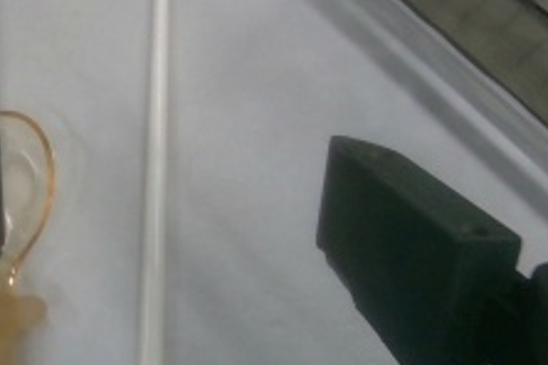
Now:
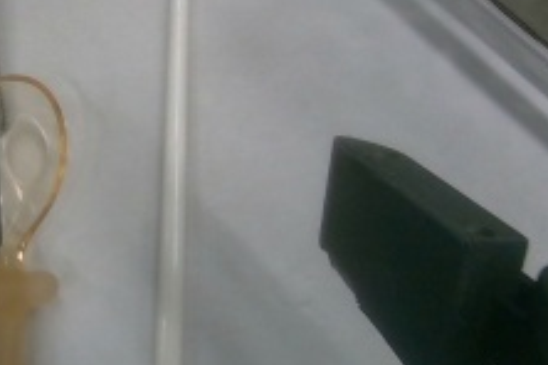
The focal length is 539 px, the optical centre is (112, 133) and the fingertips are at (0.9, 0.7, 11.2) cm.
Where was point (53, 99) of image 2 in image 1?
[41, 133]
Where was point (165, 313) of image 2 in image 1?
[147, 332]
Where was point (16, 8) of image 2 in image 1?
[5, 45]
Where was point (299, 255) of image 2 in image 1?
[272, 277]
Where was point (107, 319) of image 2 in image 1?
[92, 339]
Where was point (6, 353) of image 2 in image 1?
out of view
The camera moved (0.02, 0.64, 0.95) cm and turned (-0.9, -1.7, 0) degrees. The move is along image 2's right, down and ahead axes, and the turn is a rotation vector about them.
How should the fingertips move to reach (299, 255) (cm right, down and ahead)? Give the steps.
In image 1: (272, 277)
Lens distortion: small
Corrected for the turn = (272, 277) rotated by (0.9, 1.7, 0) degrees = (289, 269)
Shift in y = 269 - 255 = 14 px
Pixels from centre = 269 - 133 = 136 px
Depth = (focal length × move down - pixels from centre × move ahead) / shift = (539 × 0.64 - 136 × 0.95) / 14 = (344.96 - 129.2) / 14 = 215.76 / 14 = 15.4 cm
Right of the camera = (x - centre x) × depth / focal length = (299 - 112) × 15.4 / 539 = 5.3 cm
Down from the camera = (y - centre y) × depth / focal length = (255 - 133) × 15.4 / 539 = 3.5 cm
Offset = (right, down, depth) - fingertips = (5.3, 3.5, 15.4) - (0.9, 0.7, 11.2) = (4.4, 2.8, 4.2) cm
If I closed now, would that point be between the fingertips? no
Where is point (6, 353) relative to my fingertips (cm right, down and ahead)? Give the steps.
In image 1: out of view, so can't triangulate
Depth ≈ 13.2 cm
Right of the camera = (x - centre x) × depth / focal length = (6 - 112) × 13.2 / 539 = -2.6 cm
Down from the camera = (y - centre y) × depth / focal length = (353 - 133) × 13.2 / 539 = 5.4 cm
Offset = (right, down, depth) - fingertips = (-2.6, 5.4, 13.2) - (0.9, 0.7, 11.2) = (-3.5, 4.7, 2.0) cm
If I closed now, would that point be between the fingertips? no
